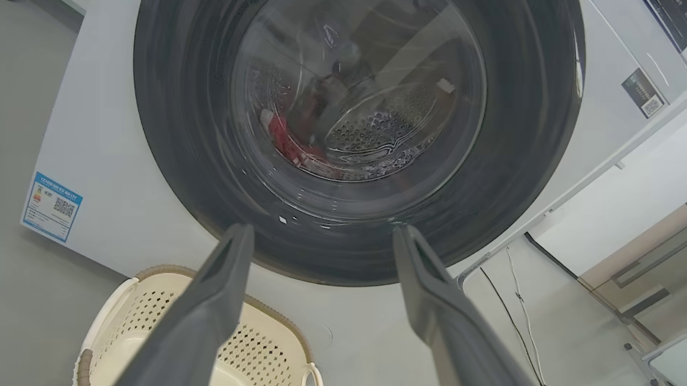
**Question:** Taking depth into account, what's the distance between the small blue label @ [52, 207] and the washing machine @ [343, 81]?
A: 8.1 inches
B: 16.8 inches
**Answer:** B

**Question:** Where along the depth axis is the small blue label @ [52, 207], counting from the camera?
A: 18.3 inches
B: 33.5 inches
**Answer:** A

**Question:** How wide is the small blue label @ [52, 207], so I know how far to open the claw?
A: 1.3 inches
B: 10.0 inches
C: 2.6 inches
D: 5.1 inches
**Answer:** C

